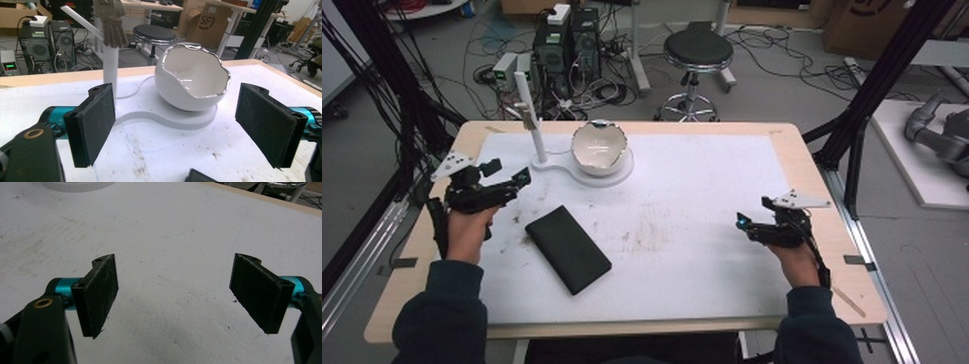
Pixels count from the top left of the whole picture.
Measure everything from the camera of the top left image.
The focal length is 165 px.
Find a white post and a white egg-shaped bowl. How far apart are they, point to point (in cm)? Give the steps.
White post: pixel (111, 64), depth ≈ 22.3 cm
White egg-shaped bowl: pixel (190, 75), depth ≈ 35.4 cm
Difference across the image ≈ 13.0 cm
Depth difference = 35.4 - 22.3 = 13.1 cm
Distance = √(difference across the image² + depth difference²) = √(13.0² + 13.1²) = 18.5 cm
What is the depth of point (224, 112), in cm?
35.5
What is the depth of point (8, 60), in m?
1.173
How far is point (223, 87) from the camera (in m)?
0.297
